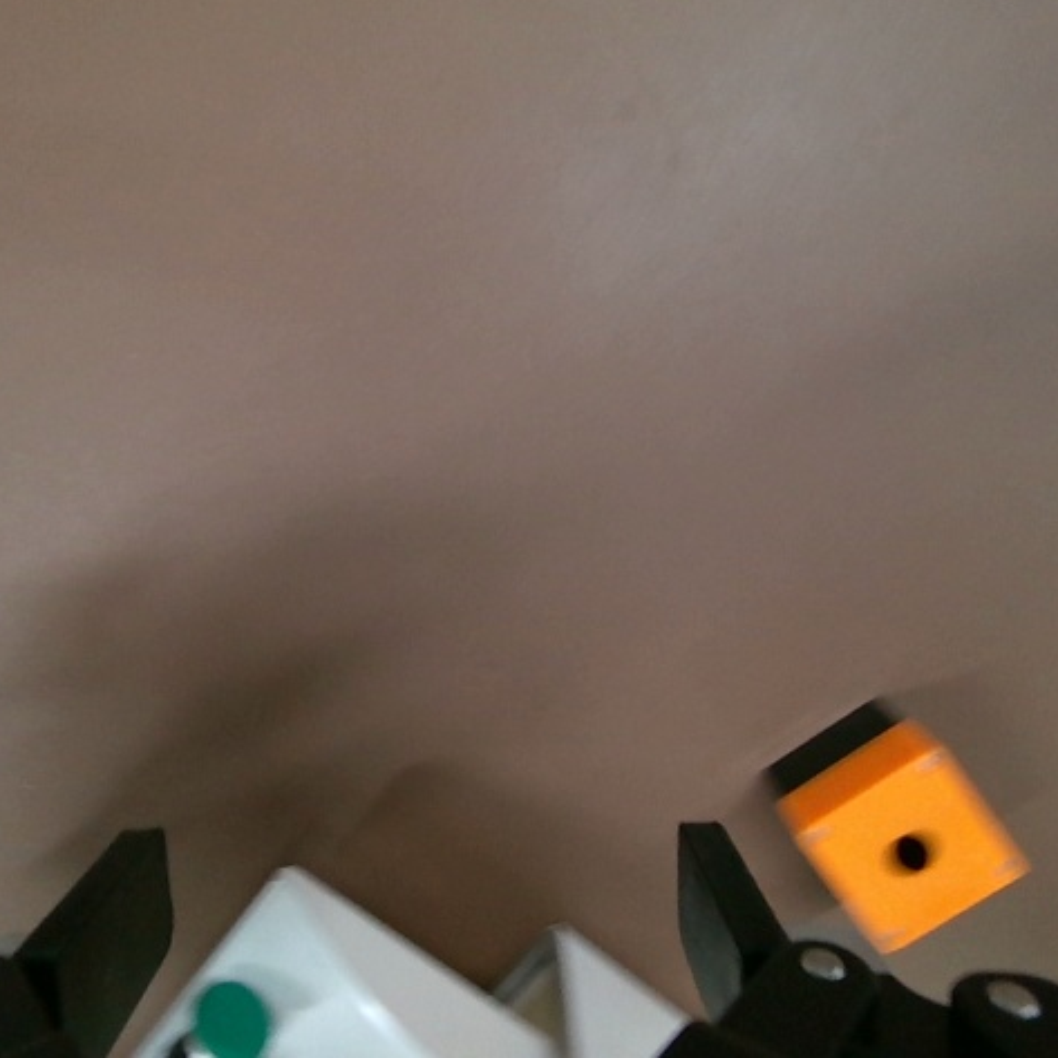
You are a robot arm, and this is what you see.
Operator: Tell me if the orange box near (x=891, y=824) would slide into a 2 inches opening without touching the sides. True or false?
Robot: False.
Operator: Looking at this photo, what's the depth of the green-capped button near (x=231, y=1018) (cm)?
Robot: Roughly 38 centimeters.
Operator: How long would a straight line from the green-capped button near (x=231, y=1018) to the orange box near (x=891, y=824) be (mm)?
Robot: Roughly 307 millimeters.
